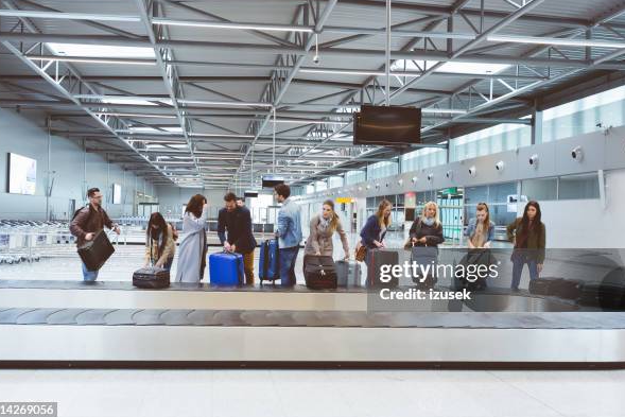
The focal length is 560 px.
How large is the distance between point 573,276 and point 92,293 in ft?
19.4

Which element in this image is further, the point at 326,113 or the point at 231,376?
the point at 326,113

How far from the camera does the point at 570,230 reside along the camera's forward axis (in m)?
15.6

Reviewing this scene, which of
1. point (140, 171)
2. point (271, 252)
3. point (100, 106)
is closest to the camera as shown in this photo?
point (271, 252)

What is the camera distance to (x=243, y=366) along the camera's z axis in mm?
5318

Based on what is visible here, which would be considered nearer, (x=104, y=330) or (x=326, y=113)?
(x=104, y=330)

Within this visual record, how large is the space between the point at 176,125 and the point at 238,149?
9.41 metres

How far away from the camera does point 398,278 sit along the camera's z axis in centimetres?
595

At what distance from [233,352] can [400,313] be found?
1795mm

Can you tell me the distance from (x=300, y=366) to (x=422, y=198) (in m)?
23.4

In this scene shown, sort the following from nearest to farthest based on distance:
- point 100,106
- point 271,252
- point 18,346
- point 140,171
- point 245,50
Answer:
1. point 18,346
2. point 271,252
3. point 245,50
4. point 100,106
5. point 140,171

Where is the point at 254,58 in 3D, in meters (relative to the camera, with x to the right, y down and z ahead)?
(-1.58, -4.04, 15.15)

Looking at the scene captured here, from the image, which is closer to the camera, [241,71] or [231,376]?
[231,376]

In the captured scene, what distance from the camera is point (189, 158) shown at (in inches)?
1593

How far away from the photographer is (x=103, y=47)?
14.3 m

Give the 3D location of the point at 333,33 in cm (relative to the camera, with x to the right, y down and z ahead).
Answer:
(48, -398, 1276)

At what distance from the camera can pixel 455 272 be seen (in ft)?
19.6

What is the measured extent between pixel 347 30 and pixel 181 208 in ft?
161

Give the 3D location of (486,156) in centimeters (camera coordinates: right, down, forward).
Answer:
(651, -195, 2106)

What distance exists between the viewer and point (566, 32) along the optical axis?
41.1ft

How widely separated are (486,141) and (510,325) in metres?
20.3

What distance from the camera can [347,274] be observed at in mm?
8348

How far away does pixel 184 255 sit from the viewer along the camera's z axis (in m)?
7.79
